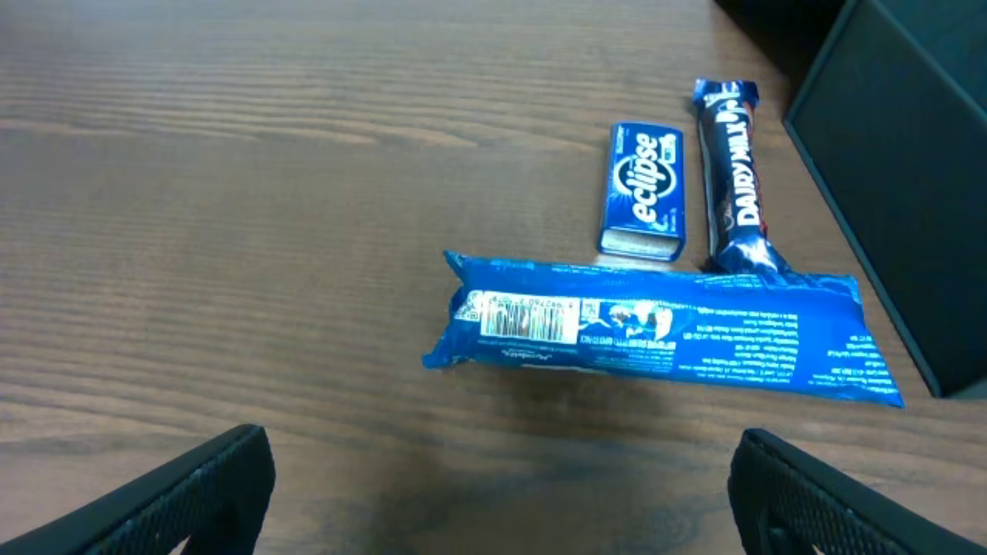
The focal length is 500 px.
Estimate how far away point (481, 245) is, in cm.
25.7
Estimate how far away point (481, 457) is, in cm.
19.7
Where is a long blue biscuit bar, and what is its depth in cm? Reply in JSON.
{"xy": [748, 330], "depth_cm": 18.4}
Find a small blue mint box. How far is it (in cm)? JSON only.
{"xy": [642, 224], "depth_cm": 23.4}
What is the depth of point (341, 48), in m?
0.365
